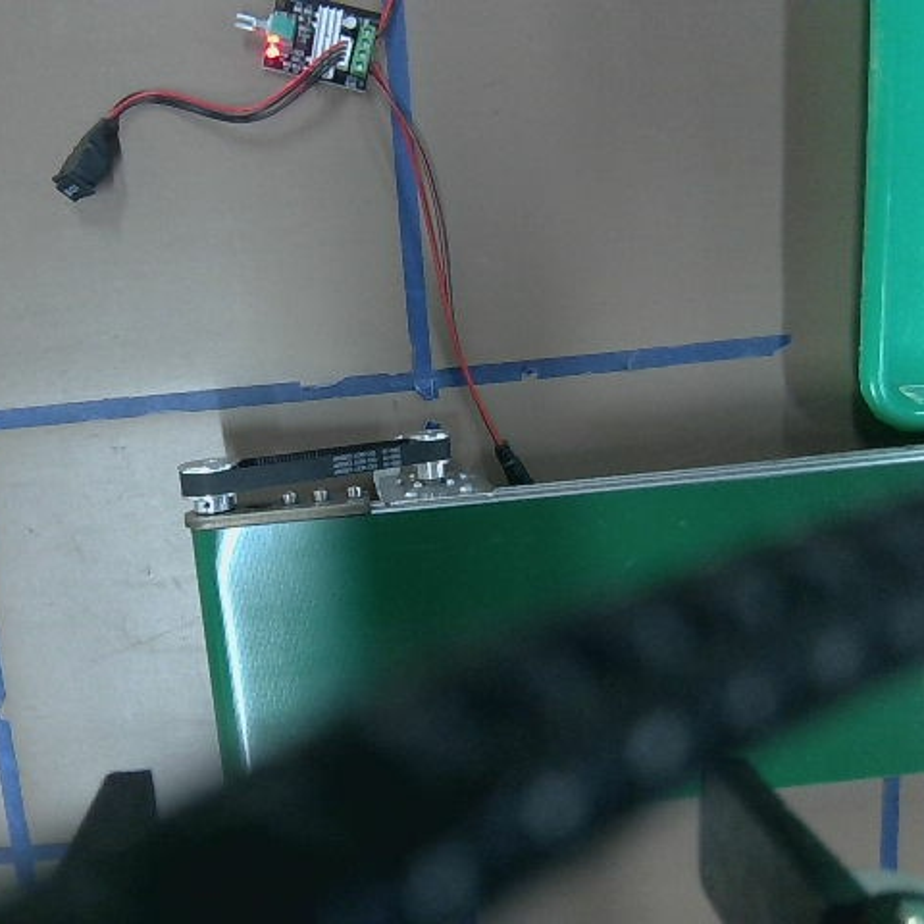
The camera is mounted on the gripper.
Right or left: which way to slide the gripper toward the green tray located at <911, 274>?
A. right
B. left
A
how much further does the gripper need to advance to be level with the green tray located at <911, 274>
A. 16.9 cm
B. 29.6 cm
B
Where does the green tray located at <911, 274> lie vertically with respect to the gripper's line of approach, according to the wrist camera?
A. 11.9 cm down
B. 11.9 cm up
B
